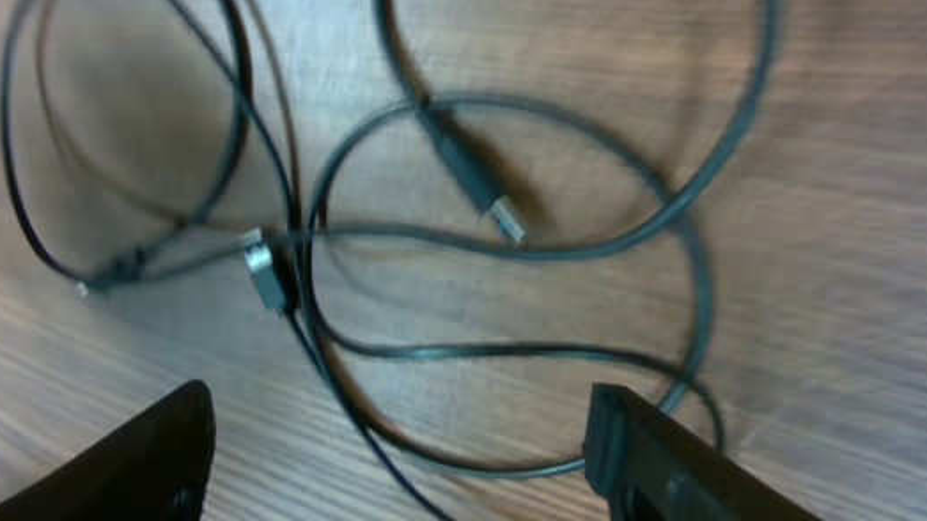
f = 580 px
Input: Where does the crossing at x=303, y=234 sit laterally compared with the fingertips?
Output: left: 40 mm
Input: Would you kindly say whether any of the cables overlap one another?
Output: Yes, they do.
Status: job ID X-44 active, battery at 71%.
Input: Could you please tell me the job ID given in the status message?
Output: The job ID is X-44.
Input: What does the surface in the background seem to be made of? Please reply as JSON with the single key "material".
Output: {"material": "wood"}
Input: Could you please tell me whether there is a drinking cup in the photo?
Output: No, there isn't.
